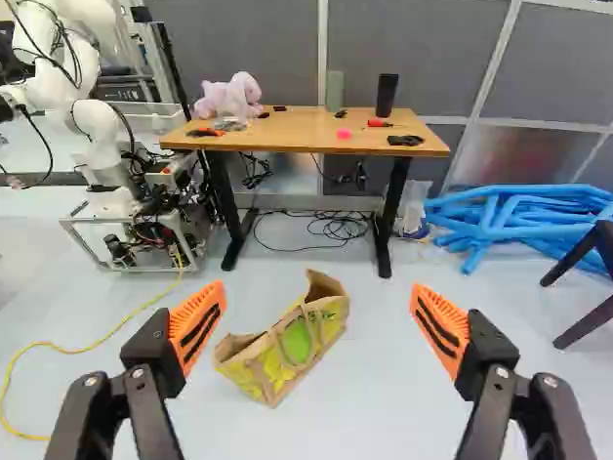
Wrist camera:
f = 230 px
- Determine whether the counter near 289,143 or the green cylinder near 335,90 is closer to the camera.
- The counter.
- Which is more close to camera, the pink plush toy near 230,98 or the floor near 367,410?
- The floor.
- By how much does the camera's distance to the spot at 198,184 exceed its distance to the black cylinder near 387,92?
- Approx. 21.5 centimeters.
- Does the spot at 425,62 lie farther from the camera than the spot at 469,210? Write 1 for yes and 0 for no.
- 0
